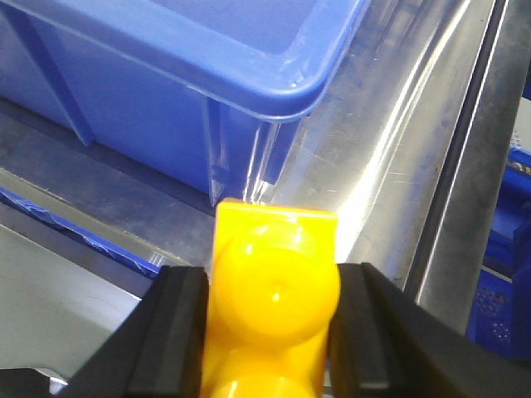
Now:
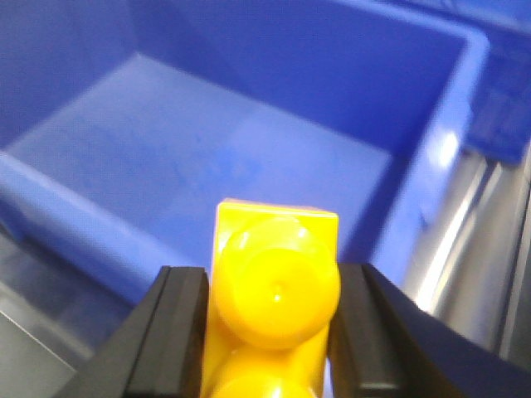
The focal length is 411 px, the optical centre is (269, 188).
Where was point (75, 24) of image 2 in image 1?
out of view
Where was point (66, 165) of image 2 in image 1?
out of view
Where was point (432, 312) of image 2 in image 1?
[402, 128]
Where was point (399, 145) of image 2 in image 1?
out of view
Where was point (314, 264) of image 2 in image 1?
moved
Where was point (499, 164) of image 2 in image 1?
out of view
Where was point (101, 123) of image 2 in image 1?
out of view
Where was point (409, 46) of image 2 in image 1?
out of view
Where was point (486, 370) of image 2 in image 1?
on the gripper
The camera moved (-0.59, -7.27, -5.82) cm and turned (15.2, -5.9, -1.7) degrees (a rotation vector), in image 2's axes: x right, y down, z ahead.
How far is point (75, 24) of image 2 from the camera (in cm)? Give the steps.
In image 1: out of view, so can't triangulate
Depth ≈ 51.2 cm
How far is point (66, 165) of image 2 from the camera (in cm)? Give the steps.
In image 1: out of view, so can't triangulate
Depth ≈ 48.1 cm
